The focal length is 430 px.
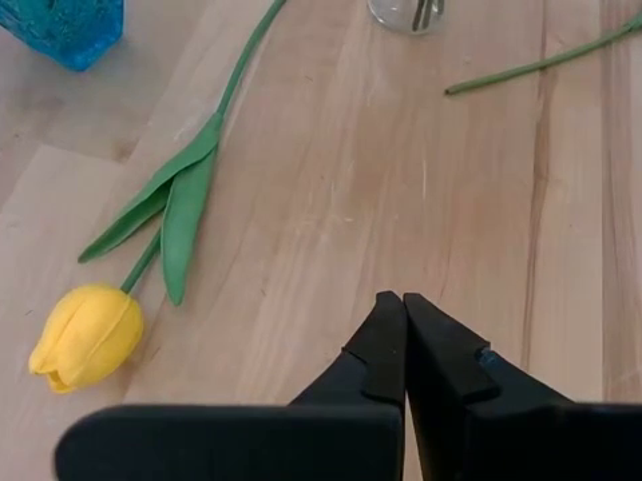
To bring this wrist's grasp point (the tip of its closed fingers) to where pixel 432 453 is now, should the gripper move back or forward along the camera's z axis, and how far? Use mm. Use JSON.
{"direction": "back", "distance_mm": 35}

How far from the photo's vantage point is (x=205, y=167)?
246mm

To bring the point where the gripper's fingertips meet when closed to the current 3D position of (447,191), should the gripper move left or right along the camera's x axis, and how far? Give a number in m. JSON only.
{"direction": "right", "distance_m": 0.057}

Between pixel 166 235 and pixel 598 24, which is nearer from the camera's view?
pixel 166 235

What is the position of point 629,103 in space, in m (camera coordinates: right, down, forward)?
(0.224, -0.100, 0.294)

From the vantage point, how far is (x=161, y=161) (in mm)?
254

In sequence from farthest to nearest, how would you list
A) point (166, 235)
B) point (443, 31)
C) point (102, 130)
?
point (443, 31) > point (102, 130) > point (166, 235)

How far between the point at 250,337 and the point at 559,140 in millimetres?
234

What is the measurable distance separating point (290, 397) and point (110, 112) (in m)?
0.192

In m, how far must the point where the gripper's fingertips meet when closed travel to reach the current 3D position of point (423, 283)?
0.133

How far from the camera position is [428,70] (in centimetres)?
29.2

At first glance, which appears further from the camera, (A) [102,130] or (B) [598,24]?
(B) [598,24]

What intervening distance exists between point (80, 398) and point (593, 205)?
0.304m

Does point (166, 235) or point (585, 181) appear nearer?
point (166, 235)

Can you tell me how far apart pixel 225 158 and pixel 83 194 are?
77mm

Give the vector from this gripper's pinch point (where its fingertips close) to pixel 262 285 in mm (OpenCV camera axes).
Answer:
(-50, 3, 123)

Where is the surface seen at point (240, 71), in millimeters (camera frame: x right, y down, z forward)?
(-51, -107, 280)

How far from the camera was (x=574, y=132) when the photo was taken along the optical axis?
28.1cm

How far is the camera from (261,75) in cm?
28.0

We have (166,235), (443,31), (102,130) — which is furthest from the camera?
(443,31)

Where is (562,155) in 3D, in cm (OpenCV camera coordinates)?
(16.0, -5.6, 27.3)

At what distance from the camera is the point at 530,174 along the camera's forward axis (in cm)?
26.6

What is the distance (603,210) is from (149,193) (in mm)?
271

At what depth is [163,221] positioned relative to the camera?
0.229 meters

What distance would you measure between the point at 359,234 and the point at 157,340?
0.117 m

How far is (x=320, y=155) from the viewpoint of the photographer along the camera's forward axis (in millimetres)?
261

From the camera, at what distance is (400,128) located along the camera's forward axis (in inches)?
10.72
